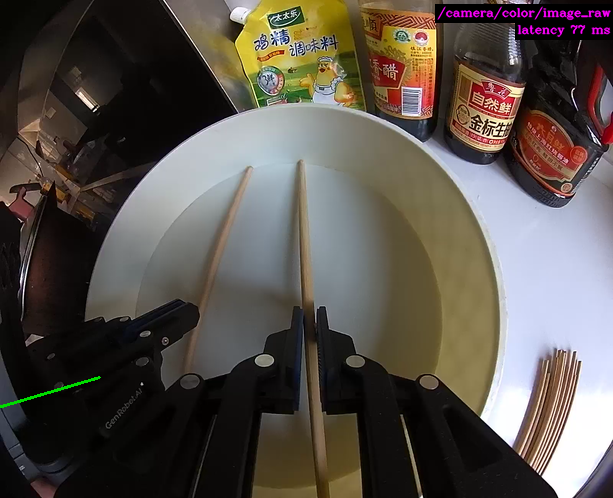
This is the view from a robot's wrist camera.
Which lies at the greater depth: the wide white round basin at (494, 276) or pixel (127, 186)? pixel (127, 186)
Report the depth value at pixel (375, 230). 0.153 meters
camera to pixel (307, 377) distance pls 0.125 meters
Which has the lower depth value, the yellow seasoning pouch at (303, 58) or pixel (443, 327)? pixel (443, 327)
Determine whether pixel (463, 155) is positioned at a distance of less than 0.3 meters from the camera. yes
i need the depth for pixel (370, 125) 0.118 meters
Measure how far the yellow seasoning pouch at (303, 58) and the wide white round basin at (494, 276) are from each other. 0.246 meters
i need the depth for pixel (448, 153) 0.186 meters
